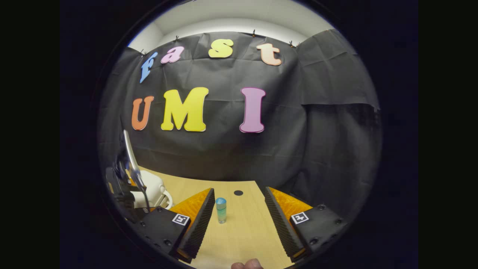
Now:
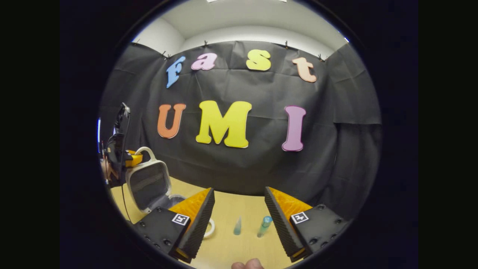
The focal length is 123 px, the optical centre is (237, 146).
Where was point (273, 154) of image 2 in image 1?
[232, 136]
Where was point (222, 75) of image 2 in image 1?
[185, 65]
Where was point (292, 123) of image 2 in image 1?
[249, 104]
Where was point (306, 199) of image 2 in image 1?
[277, 185]
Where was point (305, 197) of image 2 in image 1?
[275, 183]
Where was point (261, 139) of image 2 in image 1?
[218, 122]
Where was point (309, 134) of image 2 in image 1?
[271, 115]
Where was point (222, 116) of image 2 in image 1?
[182, 102]
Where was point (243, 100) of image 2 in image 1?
[201, 86]
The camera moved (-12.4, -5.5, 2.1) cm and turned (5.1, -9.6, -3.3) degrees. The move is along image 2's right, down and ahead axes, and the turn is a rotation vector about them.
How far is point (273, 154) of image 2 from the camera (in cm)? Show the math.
In image 1: (232, 136)
Lens distortion: small
Without the rotation = (232, 136) rotated by (-5.1, 9.6, 3.3) degrees = (253, 147)
Parallax in x = 253 - 273 = -20 px
Pixels from centre = 253 - 237 = 16 px
Depth = (focal length * move right - pixels from centre * move ahead) / parallax = (123 * (-12.4) - 16 * 2.1) / (-20) = (-1525.2 - 33.6) / (-20) = -1558.8 / (-20) = 77.9 cm
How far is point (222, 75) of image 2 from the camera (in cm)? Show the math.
In image 1: (185, 65)
Lens distortion: too large to triangulate
Estimated depth ~ 77.9 cm
